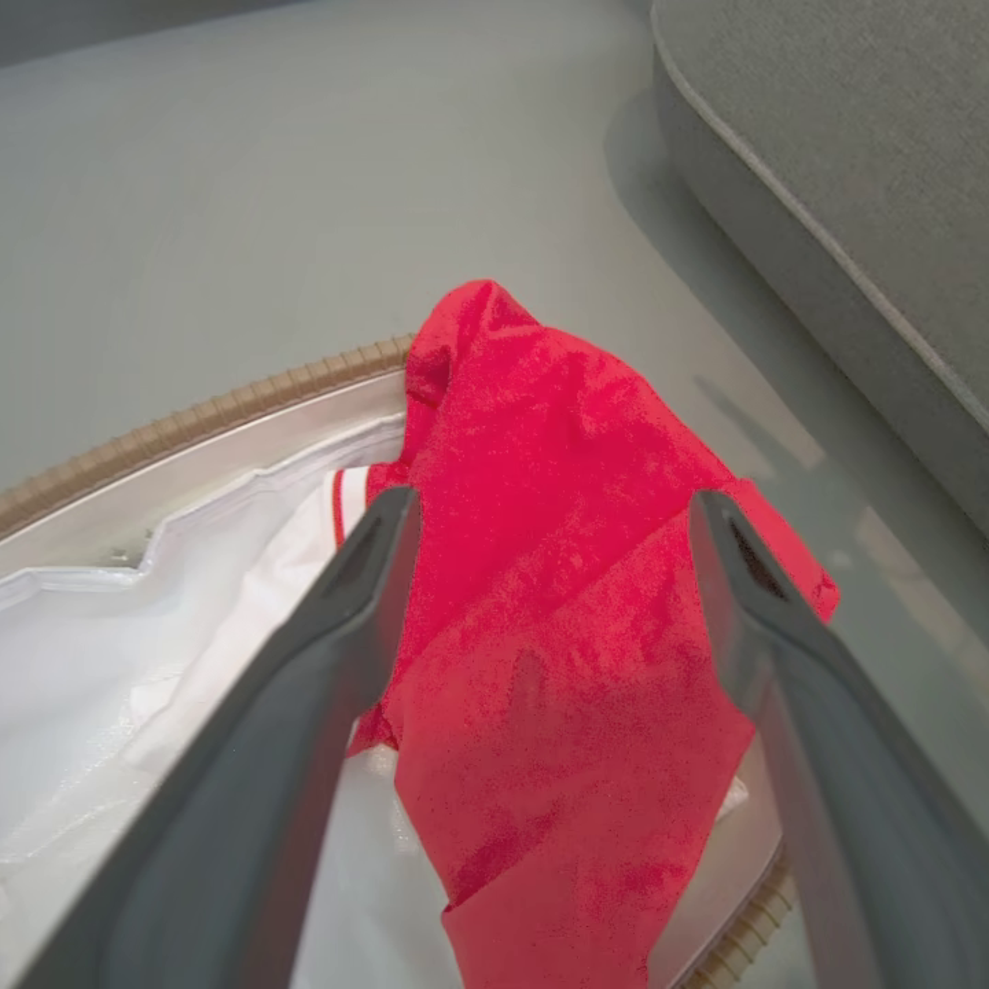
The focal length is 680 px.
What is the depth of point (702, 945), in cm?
20.4
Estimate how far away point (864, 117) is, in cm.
32.7
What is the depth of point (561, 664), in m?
0.215
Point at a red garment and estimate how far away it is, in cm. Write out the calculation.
Position in the image: (551, 617)
Edges: (431, 862), (661, 401)
Apparent size = √((661 − 431)² + (862 − 401)²) = 515 px
True size ≈ 18.1 cm
Depth = focal length × true size ÷ apparent size = 680 × 18.1 ÷ 515 = 23.9 cm
